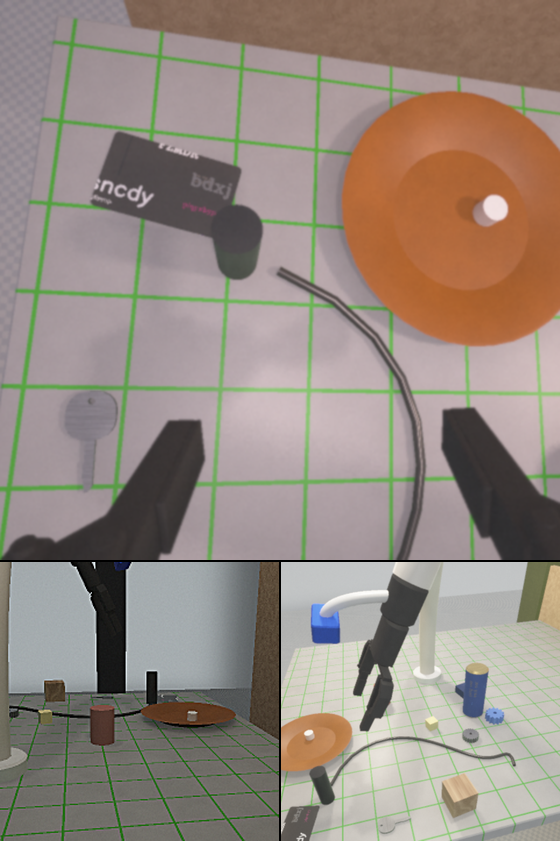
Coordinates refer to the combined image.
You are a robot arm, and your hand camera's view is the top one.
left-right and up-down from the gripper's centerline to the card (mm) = left 102, up 65
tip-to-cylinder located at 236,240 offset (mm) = left 41, up 41, forward 111
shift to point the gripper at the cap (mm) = right 124, up 46
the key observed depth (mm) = 273
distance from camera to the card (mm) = 309
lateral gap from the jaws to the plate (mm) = right 88
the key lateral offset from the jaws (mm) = left 135
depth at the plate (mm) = 339
